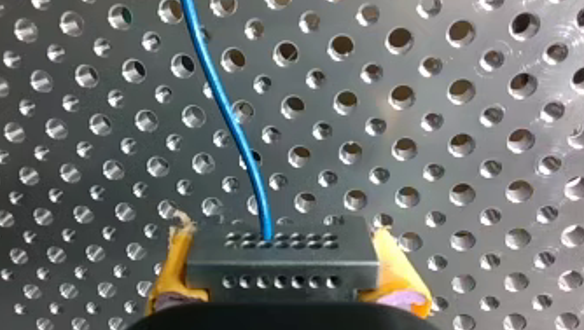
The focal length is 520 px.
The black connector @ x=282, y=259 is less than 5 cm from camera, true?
No.
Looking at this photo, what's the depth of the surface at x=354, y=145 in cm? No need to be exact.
About 21 cm.
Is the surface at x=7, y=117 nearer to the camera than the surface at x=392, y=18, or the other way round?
The surface at x=392, y=18.
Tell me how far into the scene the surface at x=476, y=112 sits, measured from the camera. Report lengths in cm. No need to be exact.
About 19 cm.
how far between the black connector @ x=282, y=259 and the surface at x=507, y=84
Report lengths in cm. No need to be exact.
About 11 cm.
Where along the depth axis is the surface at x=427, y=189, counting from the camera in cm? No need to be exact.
About 21 cm.
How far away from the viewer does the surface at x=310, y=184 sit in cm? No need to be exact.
About 21 cm.
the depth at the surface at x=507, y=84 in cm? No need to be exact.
About 19 cm.
